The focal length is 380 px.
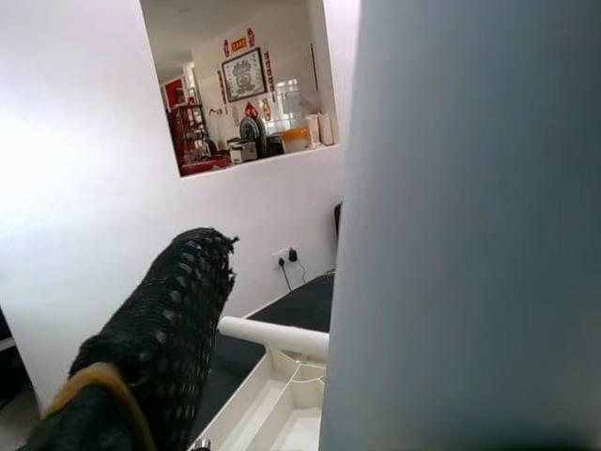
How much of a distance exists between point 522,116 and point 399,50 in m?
0.03

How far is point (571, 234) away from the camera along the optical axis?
0.07 meters

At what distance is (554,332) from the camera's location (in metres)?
0.07

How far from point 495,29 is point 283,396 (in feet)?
1.19

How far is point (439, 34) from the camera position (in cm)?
7.3

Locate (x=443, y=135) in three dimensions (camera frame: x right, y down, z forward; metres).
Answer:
(0.027, -0.017, 0.073)

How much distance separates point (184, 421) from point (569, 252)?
0.240 ft

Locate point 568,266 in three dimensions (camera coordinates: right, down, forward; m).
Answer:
(0.048, 0.008, 0.068)

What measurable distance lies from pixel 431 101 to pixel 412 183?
1.6 cm

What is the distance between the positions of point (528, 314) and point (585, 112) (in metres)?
0.04

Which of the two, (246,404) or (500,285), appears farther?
(246,404)

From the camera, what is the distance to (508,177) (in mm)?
70

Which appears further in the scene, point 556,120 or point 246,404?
point 246,404

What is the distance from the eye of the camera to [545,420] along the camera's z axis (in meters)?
0.07

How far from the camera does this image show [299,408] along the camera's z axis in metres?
0.36

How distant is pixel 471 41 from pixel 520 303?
0.05 meters

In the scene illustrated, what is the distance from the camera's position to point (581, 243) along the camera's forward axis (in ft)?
0.22

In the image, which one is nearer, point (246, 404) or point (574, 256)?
point (574, 256)

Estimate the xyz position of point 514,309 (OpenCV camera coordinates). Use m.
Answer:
(0.040, 0.016, 0.072)

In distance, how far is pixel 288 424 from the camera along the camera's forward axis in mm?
351

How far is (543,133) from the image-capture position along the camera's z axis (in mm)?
67
